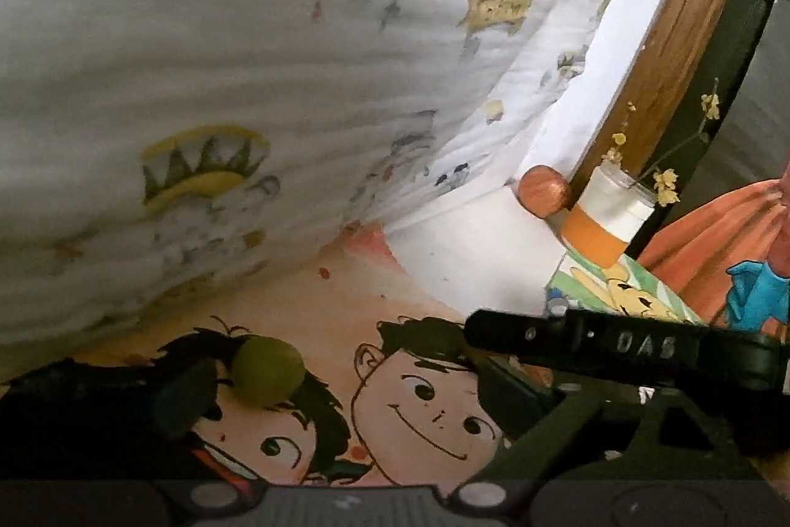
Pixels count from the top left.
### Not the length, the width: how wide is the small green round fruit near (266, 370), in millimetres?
About 26 millimetres.

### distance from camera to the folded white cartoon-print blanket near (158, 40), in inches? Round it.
About 3 inches.

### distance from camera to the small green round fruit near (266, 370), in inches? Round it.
About 6 inches.

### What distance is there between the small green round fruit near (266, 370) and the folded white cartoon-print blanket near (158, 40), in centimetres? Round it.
About 12 centimetres.

